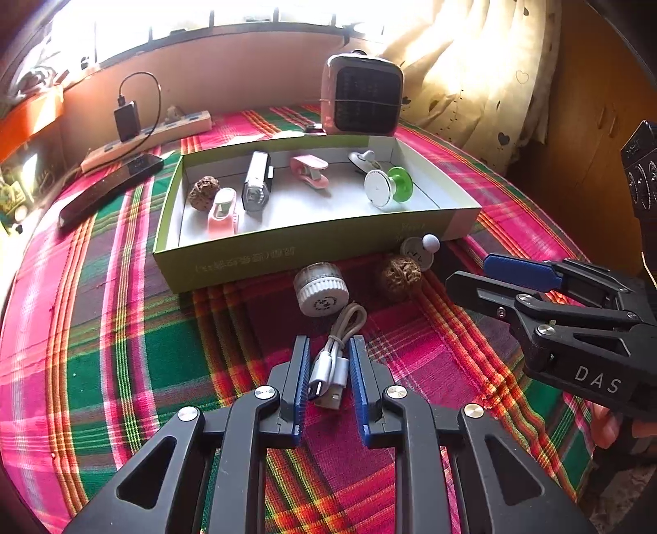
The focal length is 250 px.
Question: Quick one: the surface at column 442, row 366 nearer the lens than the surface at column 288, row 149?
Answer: yes

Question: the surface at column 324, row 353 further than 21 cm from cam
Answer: no

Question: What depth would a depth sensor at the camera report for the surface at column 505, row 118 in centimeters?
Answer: 55.9 cm

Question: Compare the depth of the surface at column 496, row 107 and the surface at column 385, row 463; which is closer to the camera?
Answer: the surface at column 385, row 463

